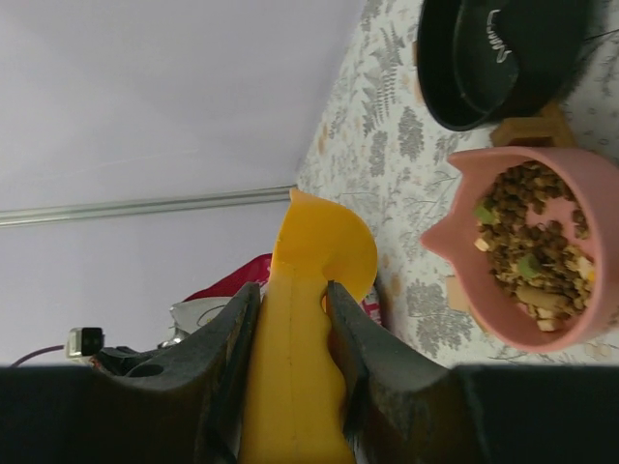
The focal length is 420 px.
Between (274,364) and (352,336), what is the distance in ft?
0.06

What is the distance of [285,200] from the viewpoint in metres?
1.12

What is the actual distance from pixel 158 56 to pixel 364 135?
1.050ft

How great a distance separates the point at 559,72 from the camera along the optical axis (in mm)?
249

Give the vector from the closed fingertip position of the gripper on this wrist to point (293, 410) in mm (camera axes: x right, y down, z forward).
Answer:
(3, 14, -70)

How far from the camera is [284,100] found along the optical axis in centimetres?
75.4

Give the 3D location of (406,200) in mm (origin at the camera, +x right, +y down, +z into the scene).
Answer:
(115, -37, 500)

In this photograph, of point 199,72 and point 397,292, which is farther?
point 199,72

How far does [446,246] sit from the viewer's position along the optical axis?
0.32 m

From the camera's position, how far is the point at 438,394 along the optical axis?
0.130 ft

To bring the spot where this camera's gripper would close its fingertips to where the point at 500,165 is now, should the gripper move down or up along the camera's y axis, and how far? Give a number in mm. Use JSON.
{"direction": "up", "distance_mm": 64}

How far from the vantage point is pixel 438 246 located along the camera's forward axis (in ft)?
1.05

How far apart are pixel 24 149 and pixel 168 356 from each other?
0.84 meters

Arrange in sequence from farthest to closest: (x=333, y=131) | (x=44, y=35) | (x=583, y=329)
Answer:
1. (x=333, y=131)
2. (x=44, y=35)
3. (x=583, y=329)

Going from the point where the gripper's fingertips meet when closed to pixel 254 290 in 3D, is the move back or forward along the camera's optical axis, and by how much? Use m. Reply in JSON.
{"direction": "back", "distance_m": 0.020}

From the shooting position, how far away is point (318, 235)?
177mm

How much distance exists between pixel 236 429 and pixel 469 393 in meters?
0.06

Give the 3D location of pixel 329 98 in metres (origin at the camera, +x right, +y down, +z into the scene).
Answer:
(0.034, -0.234, 0.736)

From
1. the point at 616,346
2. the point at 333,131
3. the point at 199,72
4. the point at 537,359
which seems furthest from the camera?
the point at 333,131

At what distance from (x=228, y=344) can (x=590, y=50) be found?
28.5 centimetres

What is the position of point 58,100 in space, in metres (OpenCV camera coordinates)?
(-0.394, -0.207, 0.641)

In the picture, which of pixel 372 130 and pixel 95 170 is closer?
pixel 372 130

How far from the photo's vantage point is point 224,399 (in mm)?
69

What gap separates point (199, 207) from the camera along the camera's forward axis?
1060 millimetres

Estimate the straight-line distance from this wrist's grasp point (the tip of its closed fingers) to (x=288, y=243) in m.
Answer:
0.03

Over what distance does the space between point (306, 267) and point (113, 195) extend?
0.93 metres
